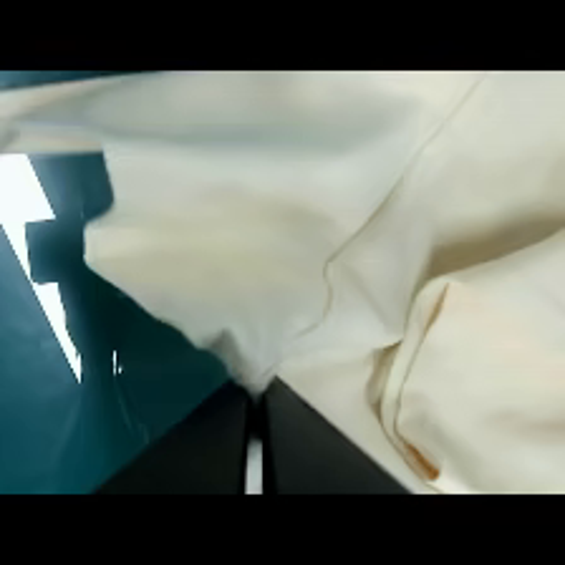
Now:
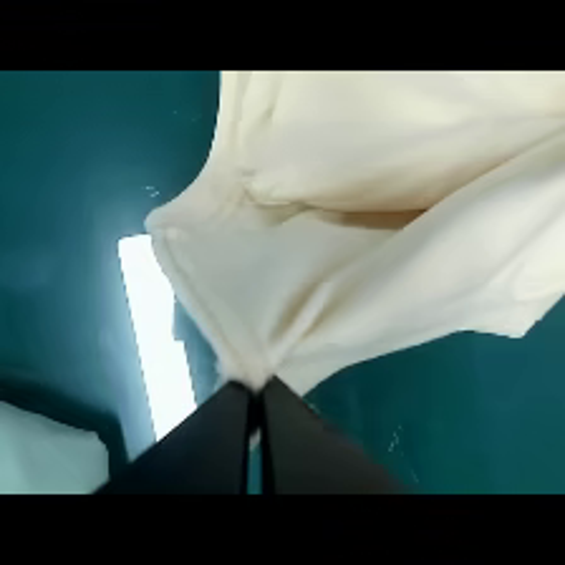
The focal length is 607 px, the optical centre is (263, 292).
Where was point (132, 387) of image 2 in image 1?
out of view
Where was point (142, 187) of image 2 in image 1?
out of view
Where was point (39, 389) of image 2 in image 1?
out of view
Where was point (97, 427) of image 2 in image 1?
out of view
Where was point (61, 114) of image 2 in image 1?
out of view
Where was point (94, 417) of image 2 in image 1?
out of view
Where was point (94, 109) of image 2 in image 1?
out of view
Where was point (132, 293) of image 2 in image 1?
out of view
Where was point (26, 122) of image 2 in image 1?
out of view
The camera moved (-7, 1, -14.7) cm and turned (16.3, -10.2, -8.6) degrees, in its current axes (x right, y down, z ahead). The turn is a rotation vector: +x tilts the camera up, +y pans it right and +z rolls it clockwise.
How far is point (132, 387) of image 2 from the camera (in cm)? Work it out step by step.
In image 1: out of view, so can't triangulate
Depth ≈ 38.3 cm
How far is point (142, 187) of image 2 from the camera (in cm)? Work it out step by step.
In image 1: out of view, so can't triangulate
Depth ≈ 37.9 cm
